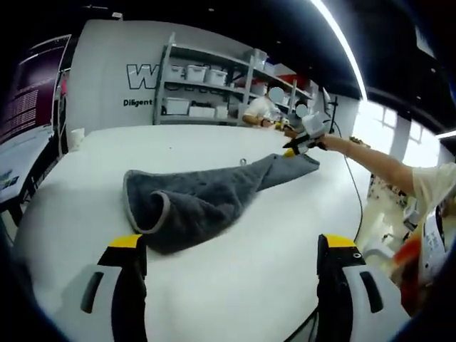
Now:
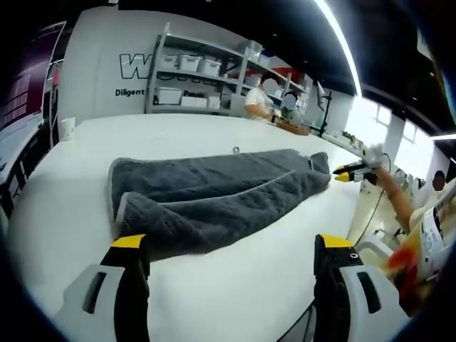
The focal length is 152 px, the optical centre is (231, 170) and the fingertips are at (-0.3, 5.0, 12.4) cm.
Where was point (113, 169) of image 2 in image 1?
[127, 182]
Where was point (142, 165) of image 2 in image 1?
[152, 178]
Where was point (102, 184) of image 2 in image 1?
[117, 195]
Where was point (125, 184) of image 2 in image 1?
[138, 197]
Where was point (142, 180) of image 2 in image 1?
[154, 193]
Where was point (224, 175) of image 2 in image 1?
[231, 188]
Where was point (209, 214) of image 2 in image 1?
[216, 222]
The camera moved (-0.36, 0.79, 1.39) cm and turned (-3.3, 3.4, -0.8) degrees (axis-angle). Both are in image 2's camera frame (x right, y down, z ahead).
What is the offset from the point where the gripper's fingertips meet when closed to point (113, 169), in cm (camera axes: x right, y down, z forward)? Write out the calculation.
In image 1: (127, 182)
Lens distortion: too large to triangulate
Depth ≈ 22.2 cm
Right of the camera ≈ -22.1 cm
Down from the camera ≈ -0.2 cm
Offset = (right, down, depth) - fingertips = (-22.1, -0.2, 22.2) - (-0.3, 5.0, 12.4) = (-21.8, -5.2, 9.8) cm
Would closing now pinch that exact spot? no
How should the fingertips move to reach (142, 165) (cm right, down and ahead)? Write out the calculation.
In image 1: (152, 178)
Lens distortion: too large to triangulate
Depth ≈ 27.8 cm
Right of the camera ≈ -18.6 cm
Down from the camera ≈ -1.1 cm
Offset = (right, down, depth) - fingertips = (-18.6, -1.1, 27.8) - (-0.3, 5.0, 12.4) = (-18.3, -6.1, 15.4) cm
Would closing now pinch that exact spot? no
